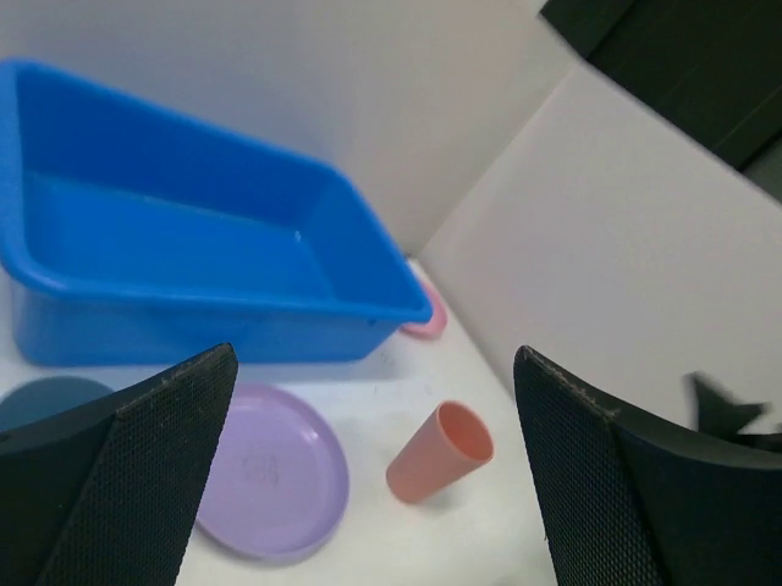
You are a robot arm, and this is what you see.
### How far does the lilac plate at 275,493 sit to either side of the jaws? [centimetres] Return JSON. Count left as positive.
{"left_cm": 11.7}

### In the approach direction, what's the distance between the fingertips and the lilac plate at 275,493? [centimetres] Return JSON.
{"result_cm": 7.7}

